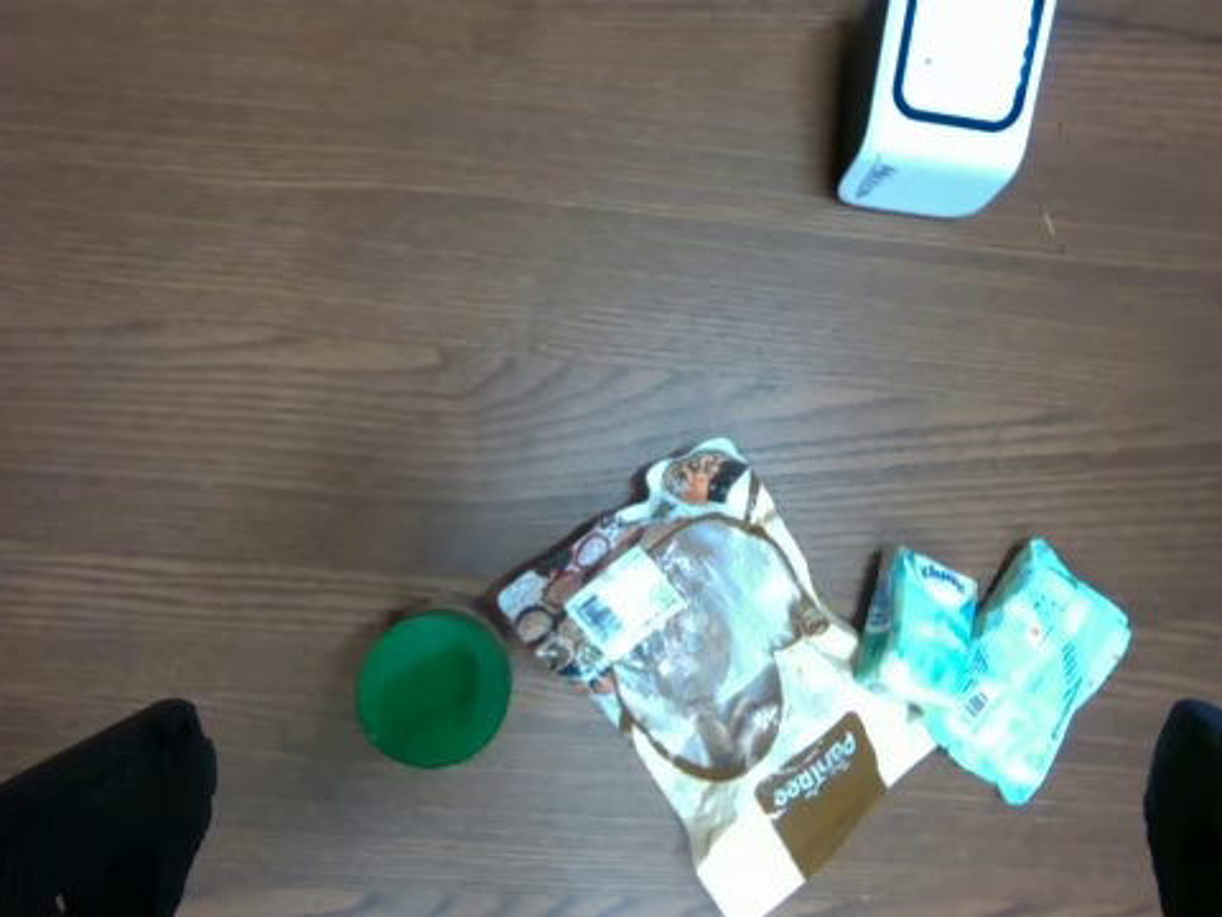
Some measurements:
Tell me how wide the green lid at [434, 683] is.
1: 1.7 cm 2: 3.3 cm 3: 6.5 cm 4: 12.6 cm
3

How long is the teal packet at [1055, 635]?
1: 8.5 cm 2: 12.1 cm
2

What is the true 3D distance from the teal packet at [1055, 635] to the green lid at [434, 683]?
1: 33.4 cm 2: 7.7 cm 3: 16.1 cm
1

